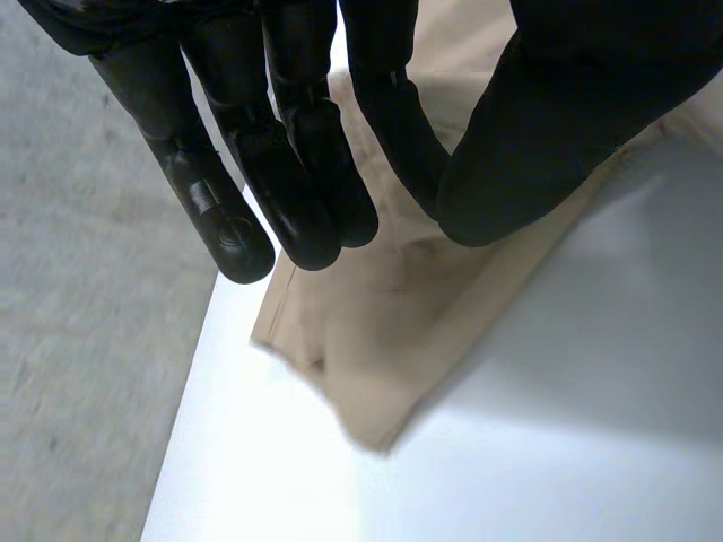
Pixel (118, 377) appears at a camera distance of 44.2cm.
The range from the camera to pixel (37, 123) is 43.5cm.
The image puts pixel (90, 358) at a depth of 43.1cm.
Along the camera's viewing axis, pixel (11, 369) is 39.5cm out.
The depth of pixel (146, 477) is 44.2cm.
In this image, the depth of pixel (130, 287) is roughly 46.2cm.
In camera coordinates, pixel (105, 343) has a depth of 44.0cm.
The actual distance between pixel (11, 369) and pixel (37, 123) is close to 23.9cm.
